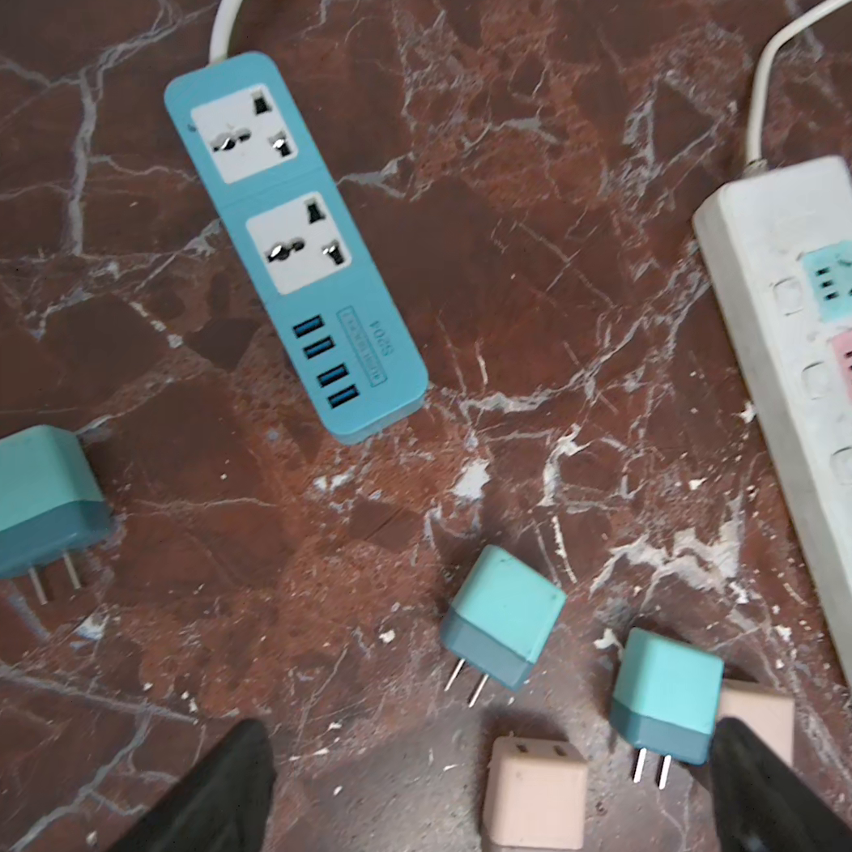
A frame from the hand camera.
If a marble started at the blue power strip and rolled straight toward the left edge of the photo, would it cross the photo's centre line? no
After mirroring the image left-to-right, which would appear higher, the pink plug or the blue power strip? the blue power strip
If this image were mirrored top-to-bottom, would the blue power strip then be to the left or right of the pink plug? left
